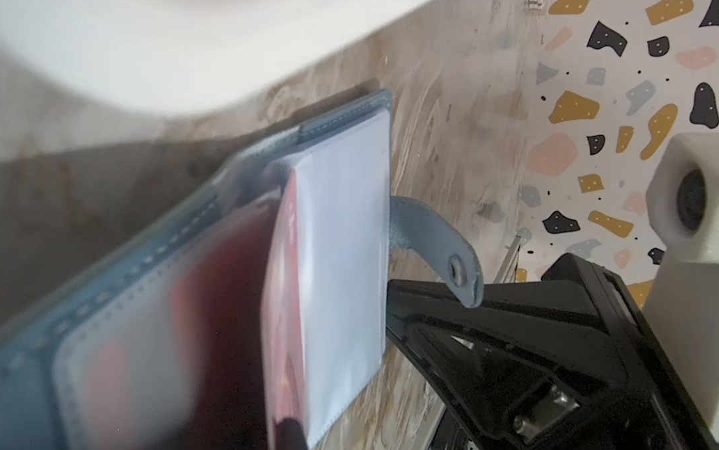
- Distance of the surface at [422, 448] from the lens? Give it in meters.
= 0.342
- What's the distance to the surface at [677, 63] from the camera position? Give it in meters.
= 0.606
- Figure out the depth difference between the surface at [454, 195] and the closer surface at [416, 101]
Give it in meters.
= 0.096
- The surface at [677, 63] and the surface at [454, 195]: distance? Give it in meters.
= 0.467
